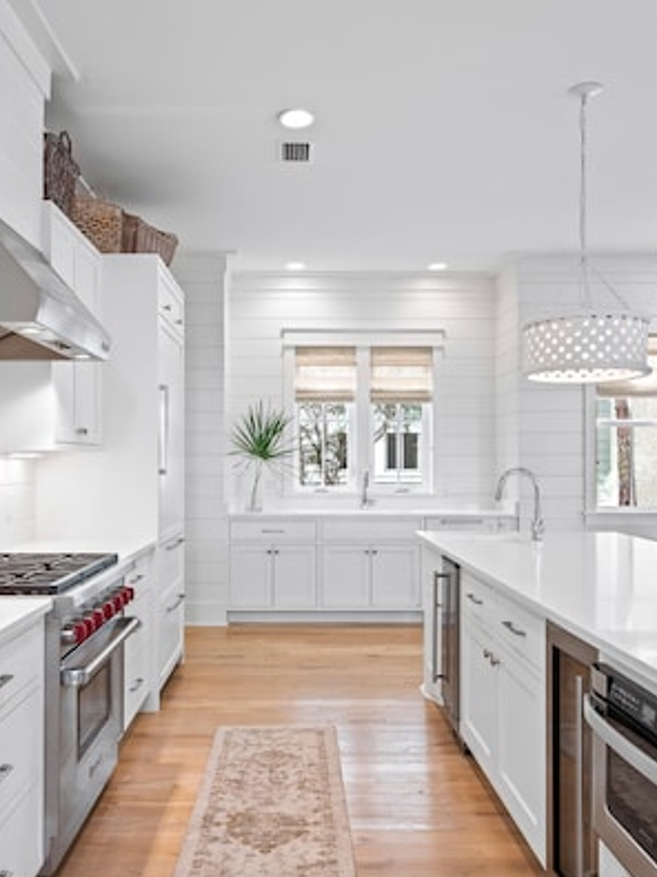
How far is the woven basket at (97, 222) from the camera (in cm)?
385.9
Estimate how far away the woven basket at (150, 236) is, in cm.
413.7
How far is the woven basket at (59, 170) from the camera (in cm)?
335.4
